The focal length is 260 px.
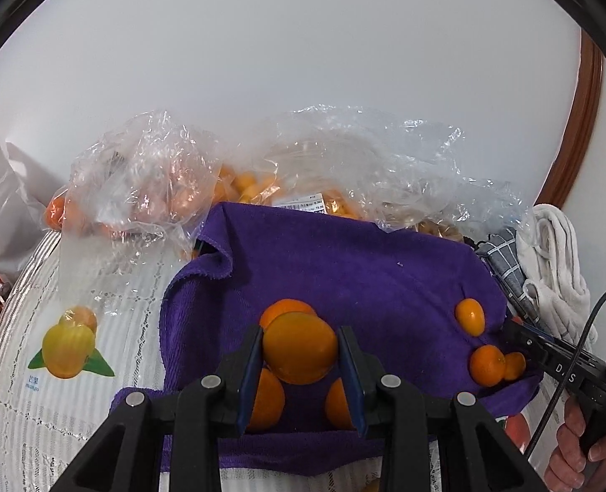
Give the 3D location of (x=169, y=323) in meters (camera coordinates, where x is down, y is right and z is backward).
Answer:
(0.045, -0.080, -0.135)

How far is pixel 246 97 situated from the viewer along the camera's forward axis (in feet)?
0.920

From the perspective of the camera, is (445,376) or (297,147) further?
(297,147)

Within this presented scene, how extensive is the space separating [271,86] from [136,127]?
0.168 metres

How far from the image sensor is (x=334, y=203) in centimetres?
28.4

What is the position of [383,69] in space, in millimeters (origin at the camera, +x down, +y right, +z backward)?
(-241, 107, -276)

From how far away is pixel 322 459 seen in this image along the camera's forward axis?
10.0 centimetres

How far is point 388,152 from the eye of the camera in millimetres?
317

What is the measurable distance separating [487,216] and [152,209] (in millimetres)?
403

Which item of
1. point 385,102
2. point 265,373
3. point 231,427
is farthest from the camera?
point 385,102

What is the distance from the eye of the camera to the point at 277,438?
9.8 cm

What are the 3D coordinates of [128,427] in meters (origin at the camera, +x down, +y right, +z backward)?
(0.050, -0.049, -0.046)

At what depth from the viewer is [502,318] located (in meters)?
0.221

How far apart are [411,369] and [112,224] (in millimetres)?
298

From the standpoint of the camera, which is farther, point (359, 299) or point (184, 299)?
point (359, 299)

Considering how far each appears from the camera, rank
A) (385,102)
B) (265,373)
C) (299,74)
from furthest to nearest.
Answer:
1. (385,102)
2. (299,74)
3. (265,373)

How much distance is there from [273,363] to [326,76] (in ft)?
1.063

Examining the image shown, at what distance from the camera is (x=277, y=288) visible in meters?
0.215

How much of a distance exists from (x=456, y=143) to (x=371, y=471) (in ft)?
1.201

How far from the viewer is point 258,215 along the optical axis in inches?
9.59

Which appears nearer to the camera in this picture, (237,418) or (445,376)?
(237,418)

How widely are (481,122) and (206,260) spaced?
46.9 centimetres

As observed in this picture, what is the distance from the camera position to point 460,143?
280mm
